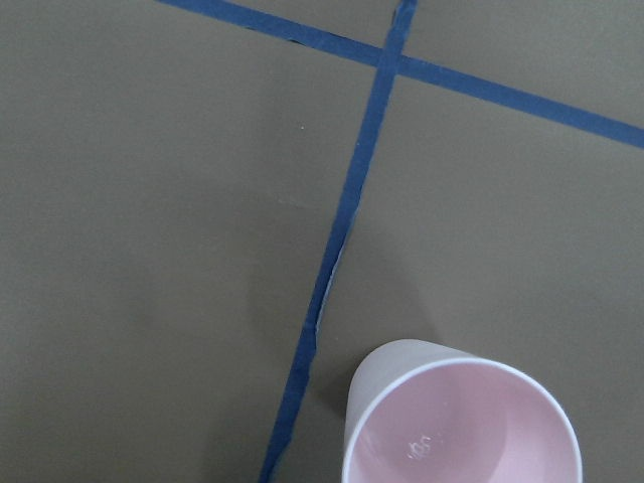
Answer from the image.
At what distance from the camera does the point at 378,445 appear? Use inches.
8.9 inches
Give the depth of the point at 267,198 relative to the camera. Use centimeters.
23.0 centimeters
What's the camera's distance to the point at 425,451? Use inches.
9.0 inches
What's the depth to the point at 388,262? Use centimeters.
23.2 centimeters
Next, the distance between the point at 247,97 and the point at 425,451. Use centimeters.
19.4 centimeters
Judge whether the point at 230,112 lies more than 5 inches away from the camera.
yes
